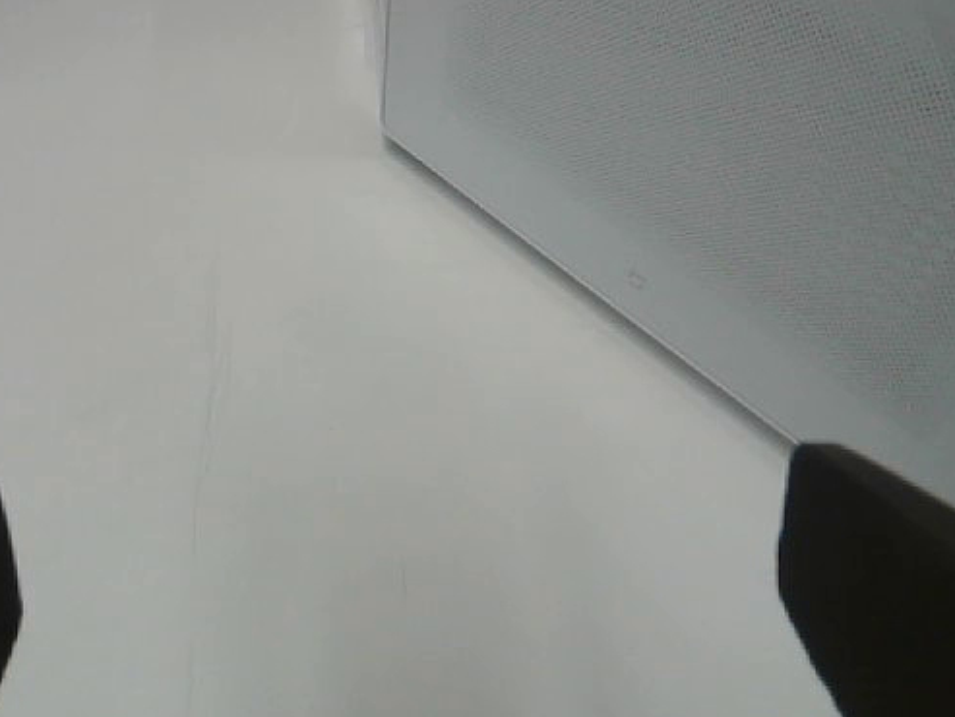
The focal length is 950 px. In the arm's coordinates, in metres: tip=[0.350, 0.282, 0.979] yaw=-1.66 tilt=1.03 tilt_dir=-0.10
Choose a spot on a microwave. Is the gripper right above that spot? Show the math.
Microwave: pixel (731, 90)
Spot straight below the gripper: below the picture
Gap right in the picture: about 0.128 m
Gap up in the picture: about 0.231 m
Picture right, in the arm's axes = (cos(yaw), sin(yaw)) = (cos(-1.66), sin(-1.66)) = (-0.089, -0.996)
Picture up, in the arm's axes = (-sin(yaw), cos(yaw)) = (0.996, -0.089)
Move = gap right * picture right + gap up * picture up = 0.128 * (-0.089, -0.996) + 0.231 * (0.996, -0.089) = (0.219, -0.148) m
Goal = tip + move = (0.350, 0.282) + (0.219, -0.148) = (0.569, 0.134) m
Length of the move = sqrt(0.219^2 + (-0.148)^2) = 0.264 m
Lined up (within 0.02 m)? 0.264 >= 0.02, so no
